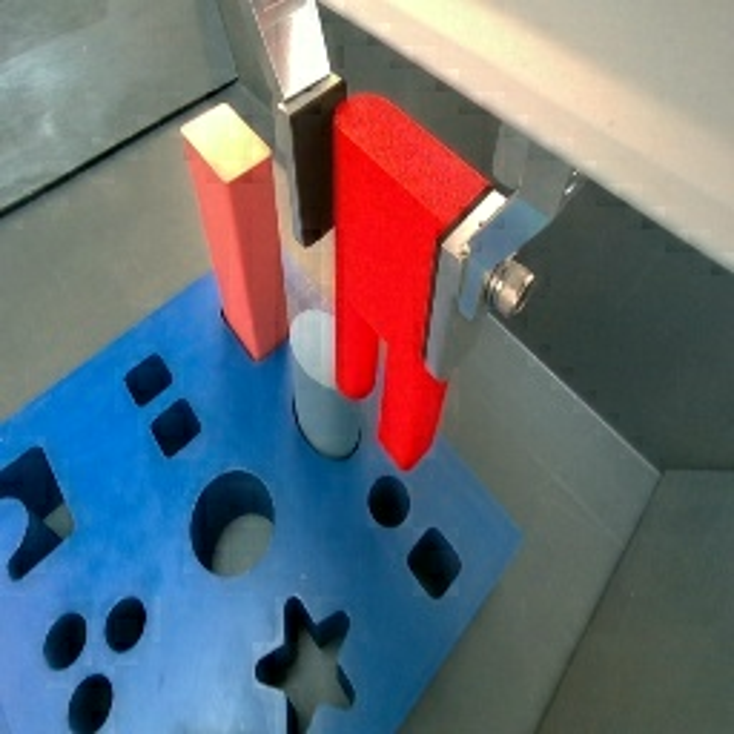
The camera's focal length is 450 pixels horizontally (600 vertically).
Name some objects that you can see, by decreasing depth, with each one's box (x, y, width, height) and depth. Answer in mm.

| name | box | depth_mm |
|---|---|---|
| gray cylinder peg | [290, 310, 71, 149] | 227 |
| blue board with holes | [0, 278, 519, 456] | 223 |
| red rectangular peg | [181, 103, 106, 255] | 198 |

